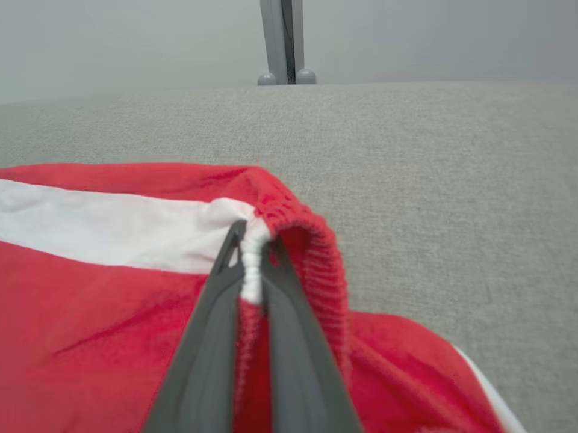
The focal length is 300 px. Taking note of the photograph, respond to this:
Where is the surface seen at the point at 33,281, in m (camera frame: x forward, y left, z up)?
(0.138, 0.134, -0.034)

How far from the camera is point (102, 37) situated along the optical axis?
0.54 m

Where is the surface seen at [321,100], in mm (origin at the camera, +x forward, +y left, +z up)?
(282, -30, 111)

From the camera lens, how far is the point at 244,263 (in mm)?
80

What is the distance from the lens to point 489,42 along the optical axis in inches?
19.68

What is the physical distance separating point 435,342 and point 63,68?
84.2cm

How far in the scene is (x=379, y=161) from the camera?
0.21 meters

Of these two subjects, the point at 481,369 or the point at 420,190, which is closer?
the point at 481,369

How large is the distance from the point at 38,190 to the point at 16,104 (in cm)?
35.5

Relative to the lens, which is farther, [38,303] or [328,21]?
[328,21]

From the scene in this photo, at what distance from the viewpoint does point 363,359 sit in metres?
0.11

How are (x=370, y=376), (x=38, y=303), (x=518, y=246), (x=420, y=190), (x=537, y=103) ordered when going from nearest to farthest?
(x=370, y=376), (x=38, y=303), (x=518, y=246), (x=420, y=190), (x=537, y=103)

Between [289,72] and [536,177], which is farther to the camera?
[289,72]

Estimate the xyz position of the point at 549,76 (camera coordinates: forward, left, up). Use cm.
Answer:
(52.4, -44.2, 23.8)

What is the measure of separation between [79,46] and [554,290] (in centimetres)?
80.5

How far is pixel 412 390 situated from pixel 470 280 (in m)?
0.07

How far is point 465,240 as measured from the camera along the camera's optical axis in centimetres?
16.4

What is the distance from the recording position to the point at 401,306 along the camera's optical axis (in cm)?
14.3

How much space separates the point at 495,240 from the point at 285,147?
143 mm

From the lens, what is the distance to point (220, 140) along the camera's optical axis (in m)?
0.24

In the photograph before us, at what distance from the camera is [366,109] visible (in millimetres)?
261

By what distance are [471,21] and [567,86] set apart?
0.29 meters

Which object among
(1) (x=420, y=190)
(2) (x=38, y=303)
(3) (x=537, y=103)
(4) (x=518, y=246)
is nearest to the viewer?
(2) (x=38, y=303)
